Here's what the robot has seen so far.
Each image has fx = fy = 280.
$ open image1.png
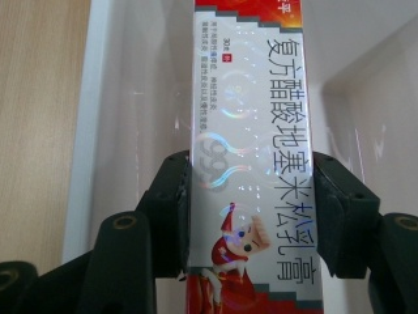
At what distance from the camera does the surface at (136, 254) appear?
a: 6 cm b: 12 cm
a

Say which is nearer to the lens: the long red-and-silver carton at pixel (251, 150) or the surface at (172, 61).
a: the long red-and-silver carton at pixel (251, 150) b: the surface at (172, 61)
a

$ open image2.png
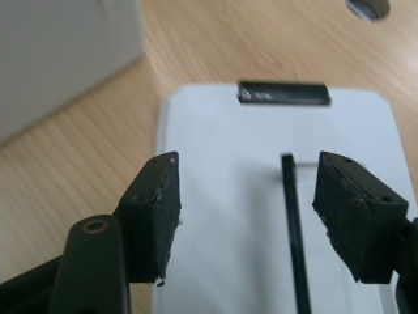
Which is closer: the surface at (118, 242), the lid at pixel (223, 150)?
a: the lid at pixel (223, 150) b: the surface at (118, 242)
b

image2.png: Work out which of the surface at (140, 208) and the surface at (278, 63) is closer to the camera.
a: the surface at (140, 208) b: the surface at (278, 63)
a

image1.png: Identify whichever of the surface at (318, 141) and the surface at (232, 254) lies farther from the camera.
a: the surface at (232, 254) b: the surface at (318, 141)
b

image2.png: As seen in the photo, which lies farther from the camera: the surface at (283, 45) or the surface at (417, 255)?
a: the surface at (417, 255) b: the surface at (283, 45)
b

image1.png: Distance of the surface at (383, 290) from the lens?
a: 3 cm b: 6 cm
b

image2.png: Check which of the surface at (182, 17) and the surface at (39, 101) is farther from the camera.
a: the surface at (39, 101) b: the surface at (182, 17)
b

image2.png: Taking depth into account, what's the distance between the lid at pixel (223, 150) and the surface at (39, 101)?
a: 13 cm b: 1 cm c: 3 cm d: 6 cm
a

